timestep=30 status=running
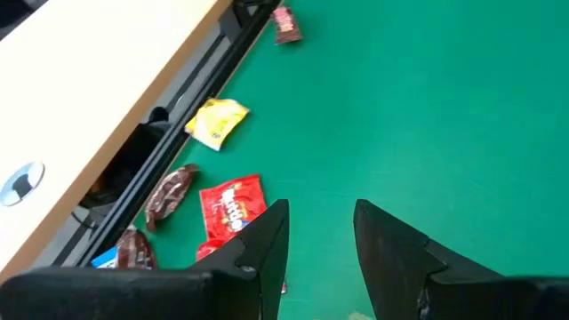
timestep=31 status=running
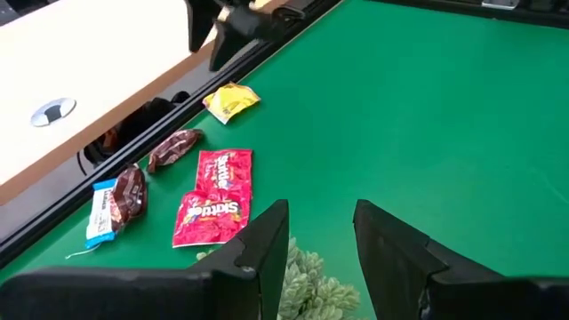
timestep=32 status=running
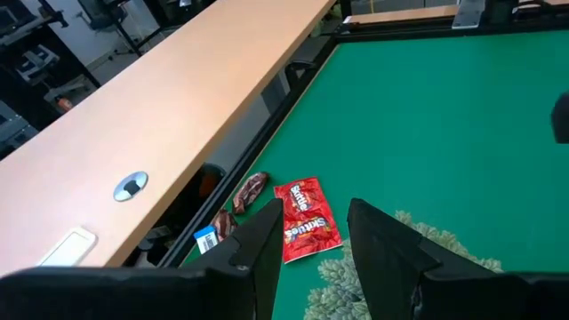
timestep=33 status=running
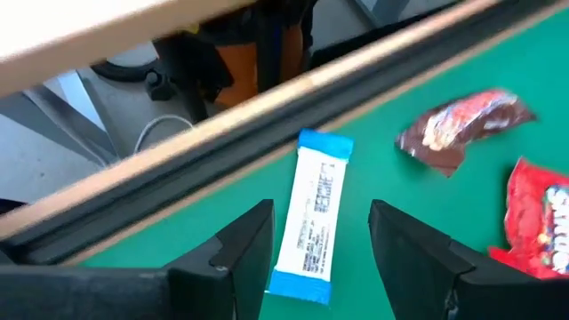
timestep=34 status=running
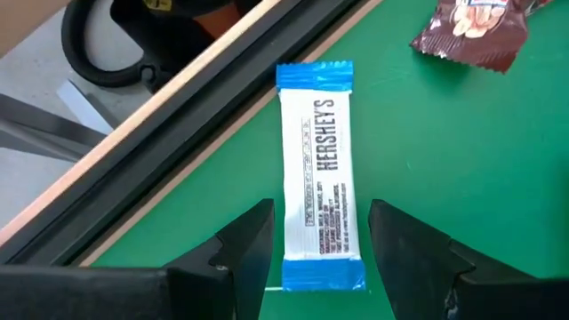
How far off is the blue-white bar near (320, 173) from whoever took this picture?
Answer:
~117 millimetres
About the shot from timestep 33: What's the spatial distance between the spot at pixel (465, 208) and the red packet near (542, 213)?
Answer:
~49 millimetres
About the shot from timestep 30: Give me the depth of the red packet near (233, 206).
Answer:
~314 millimetres
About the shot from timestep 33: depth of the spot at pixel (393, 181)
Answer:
~184 millimetres
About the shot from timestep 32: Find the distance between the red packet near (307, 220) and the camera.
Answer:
~409 millimetres
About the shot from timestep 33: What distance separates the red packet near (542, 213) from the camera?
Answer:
~182 millimetres
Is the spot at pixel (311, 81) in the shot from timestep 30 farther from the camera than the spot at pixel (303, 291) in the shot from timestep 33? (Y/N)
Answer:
Y
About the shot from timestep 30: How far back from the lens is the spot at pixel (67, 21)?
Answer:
~752 millimetres
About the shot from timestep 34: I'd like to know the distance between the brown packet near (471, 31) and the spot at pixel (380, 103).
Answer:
~44 millimetres
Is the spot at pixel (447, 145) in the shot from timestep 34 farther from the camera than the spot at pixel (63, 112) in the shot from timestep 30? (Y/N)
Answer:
N
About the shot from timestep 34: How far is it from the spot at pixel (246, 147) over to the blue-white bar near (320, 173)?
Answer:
~37 millimetres
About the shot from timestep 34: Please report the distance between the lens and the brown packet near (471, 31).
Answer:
~114 millimetres
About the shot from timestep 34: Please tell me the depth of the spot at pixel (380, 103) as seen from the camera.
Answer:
~132 millimetres
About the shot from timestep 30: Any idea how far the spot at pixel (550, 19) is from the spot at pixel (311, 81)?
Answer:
~282 millimetres
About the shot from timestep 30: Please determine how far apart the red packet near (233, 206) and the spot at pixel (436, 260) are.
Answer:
~271 millimetres
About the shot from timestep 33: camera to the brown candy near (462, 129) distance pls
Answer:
~169 millimetres
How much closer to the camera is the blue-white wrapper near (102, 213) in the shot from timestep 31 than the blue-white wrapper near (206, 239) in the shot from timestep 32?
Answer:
93 millimetres
